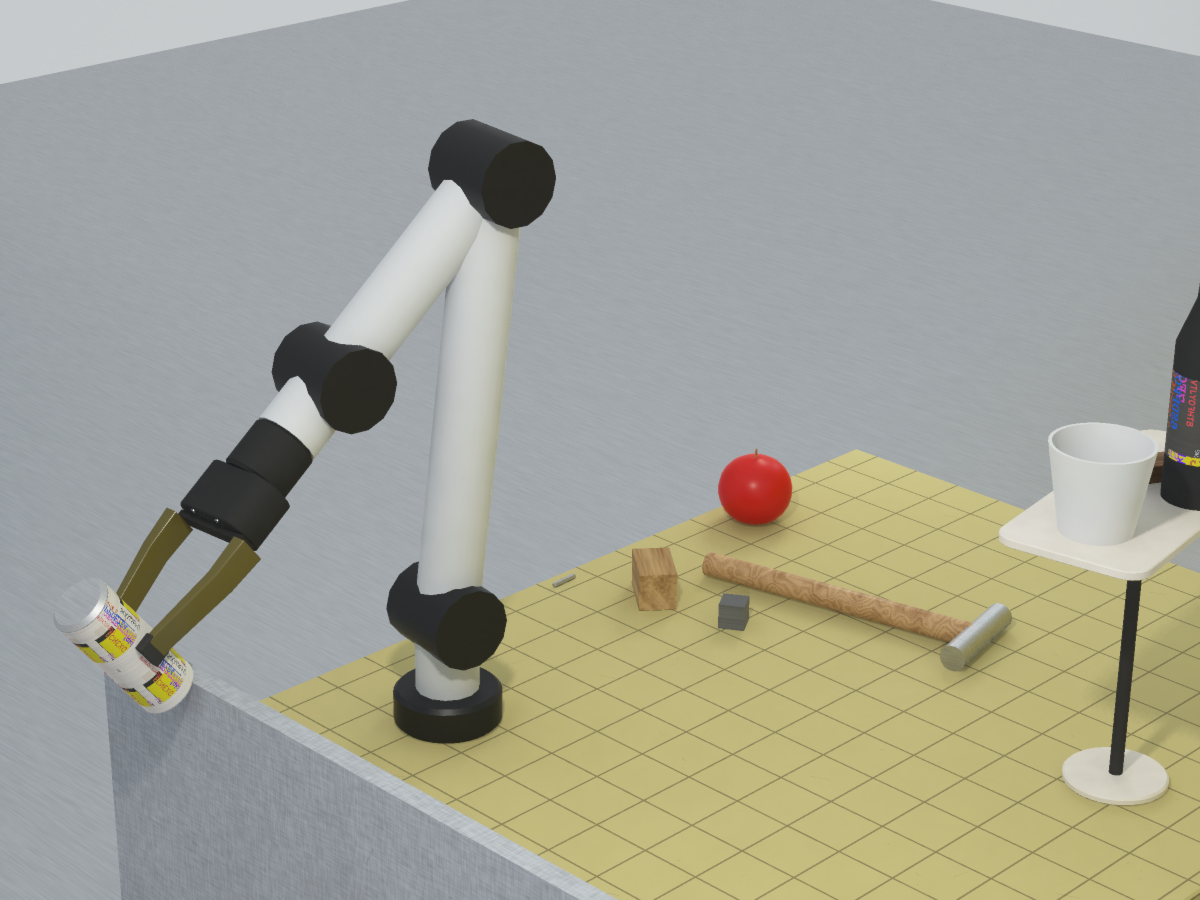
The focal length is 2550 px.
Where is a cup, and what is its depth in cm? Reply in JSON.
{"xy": [1100, 480], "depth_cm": 203.4}
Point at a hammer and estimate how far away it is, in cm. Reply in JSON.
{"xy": [869, 607], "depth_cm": 253.9}
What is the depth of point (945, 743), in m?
2.326
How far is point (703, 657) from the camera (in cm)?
247.9
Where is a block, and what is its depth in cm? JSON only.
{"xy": [733, 612], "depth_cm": 252.6}
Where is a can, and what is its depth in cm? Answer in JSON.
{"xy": [116, 645], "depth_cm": 208.4}
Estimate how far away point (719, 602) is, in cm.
253.1
